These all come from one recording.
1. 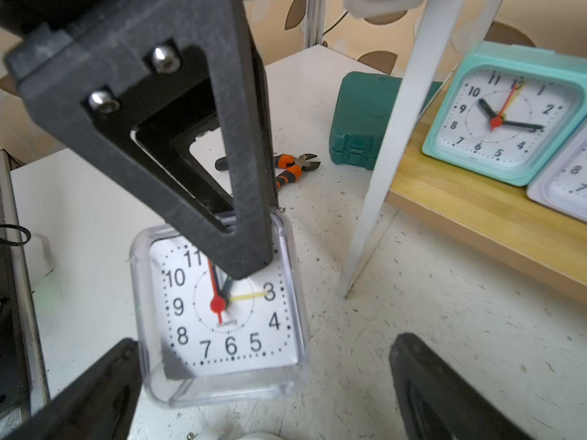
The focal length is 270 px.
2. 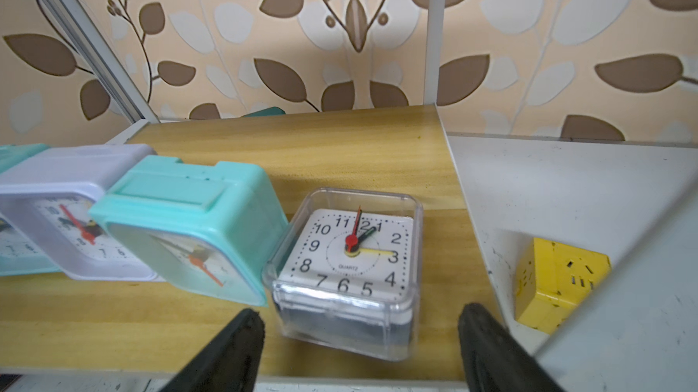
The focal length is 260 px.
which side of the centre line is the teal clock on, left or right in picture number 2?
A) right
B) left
B
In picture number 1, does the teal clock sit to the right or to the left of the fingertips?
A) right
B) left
A
